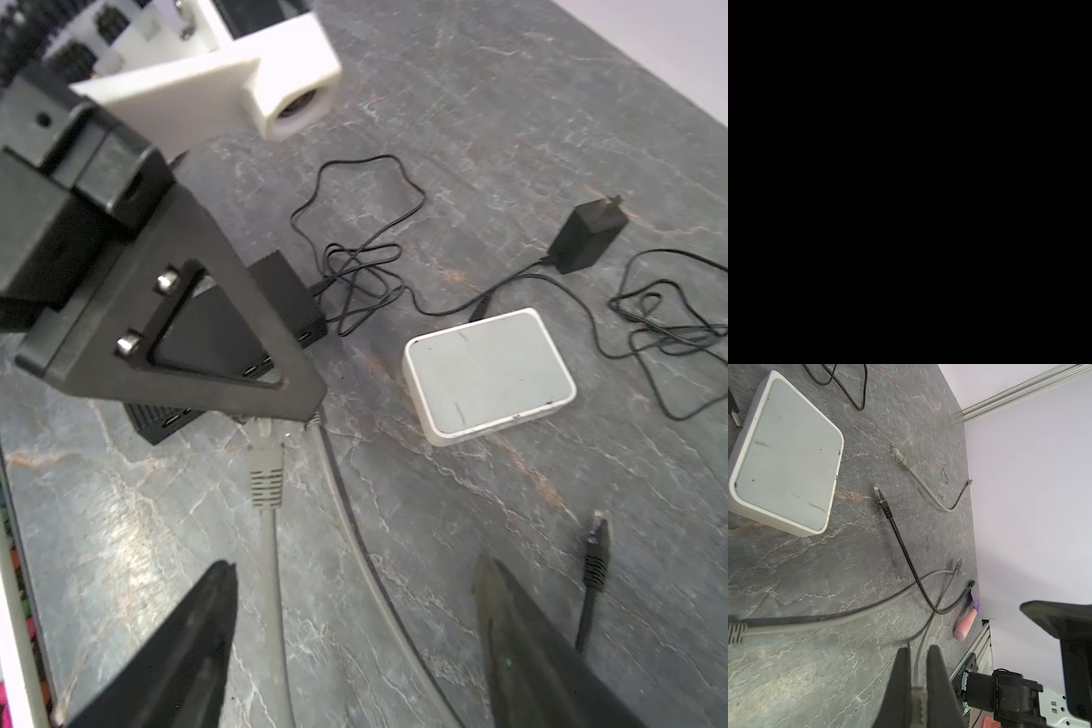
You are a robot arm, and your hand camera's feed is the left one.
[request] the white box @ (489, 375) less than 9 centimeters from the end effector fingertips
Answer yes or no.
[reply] No.
